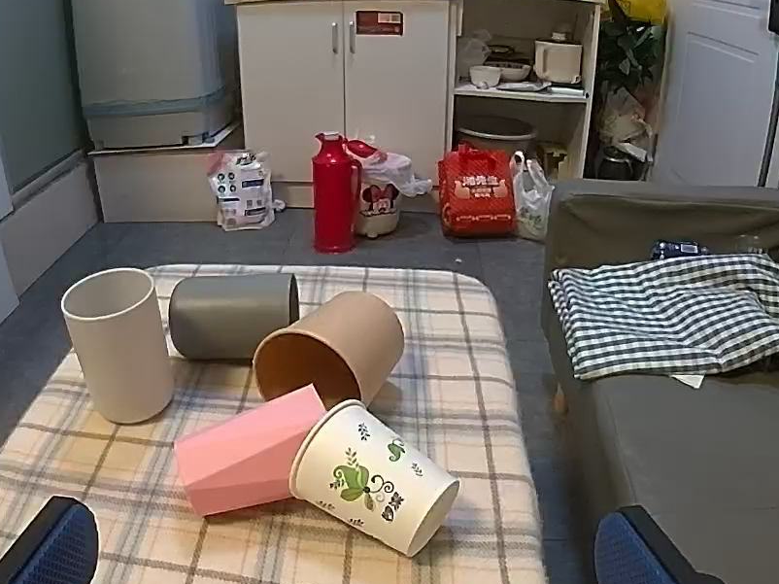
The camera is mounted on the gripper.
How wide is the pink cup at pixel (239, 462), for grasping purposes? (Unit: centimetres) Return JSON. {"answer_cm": 5.6}
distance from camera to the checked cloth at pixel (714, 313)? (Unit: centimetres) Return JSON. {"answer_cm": 83.9}
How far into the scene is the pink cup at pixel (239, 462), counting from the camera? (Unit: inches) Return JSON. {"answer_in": 13.7}
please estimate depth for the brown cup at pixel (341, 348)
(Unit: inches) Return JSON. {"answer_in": 15.4}
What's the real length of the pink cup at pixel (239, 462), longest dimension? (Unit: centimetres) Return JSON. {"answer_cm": 8.0}
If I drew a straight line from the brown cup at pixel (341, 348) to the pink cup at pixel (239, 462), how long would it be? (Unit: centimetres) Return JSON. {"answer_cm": 10.0}
